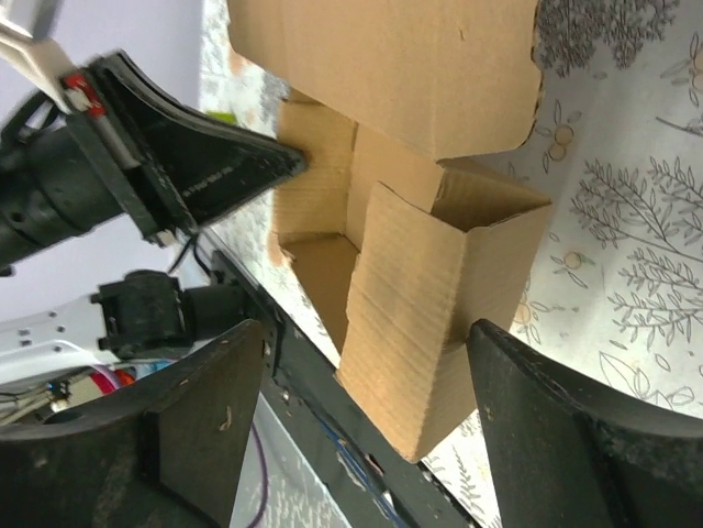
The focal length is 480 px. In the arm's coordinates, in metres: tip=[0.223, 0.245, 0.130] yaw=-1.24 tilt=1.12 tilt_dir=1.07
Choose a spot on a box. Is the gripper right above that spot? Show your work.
Box: pixel (406, 233)
Going straight down, the gripper lands at: (405, 320)
Gap right in the image ≈ 0.002 m
Gap up in the image ≈ 0.029 m
Image right, in the arm's axes = (cos(yaw), sin(yaw)) = (cos(-1.24), sin(-1.24)) = (0.325, -0.946)
Image up, in the arm's axes = (-sin(yaw), cos(yaw)) = (0.946, 0.325)
Move = gap right × image right + gap up × image up = 0.002 × (0.325, -0.946) + 0.029 × (0.946, 0.325) = (0.028, 0.008) m
New position = tip + move = (0.223, 0.245) + (0.028, 0.008) = (0.251, 0.253) m
Distance to move = √(0.028² + 0.008²) = 0.029 m
Lined up (within 0.02 m)? 0.029 ≥ 0.02, so no
